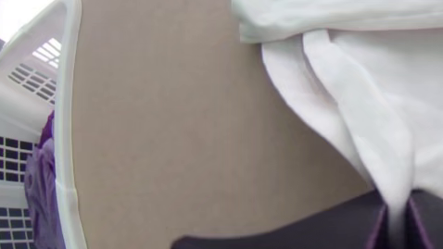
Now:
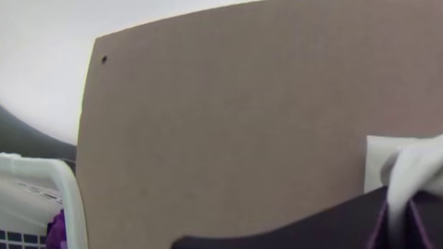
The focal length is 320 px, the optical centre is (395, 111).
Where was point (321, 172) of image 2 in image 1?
out of view
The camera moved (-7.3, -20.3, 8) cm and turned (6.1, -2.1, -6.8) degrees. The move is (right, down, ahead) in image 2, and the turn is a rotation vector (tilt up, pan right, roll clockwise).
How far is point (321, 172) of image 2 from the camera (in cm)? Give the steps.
Match in image 1: out of view, so can't triangulate
Depth by eye ≈ 18.6 cm
